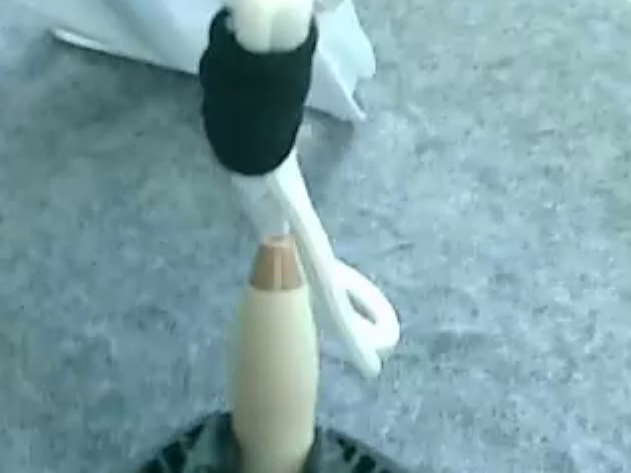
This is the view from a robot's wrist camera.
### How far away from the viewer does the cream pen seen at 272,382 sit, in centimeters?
Depth: 12cm.

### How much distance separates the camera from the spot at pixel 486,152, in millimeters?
Roughly 309mm.

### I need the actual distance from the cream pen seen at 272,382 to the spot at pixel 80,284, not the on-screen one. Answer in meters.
Roughly 0.18m.

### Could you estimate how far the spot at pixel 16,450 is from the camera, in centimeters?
26cm from the camera.

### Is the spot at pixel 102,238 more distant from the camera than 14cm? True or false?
True

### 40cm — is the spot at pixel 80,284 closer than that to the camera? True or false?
True

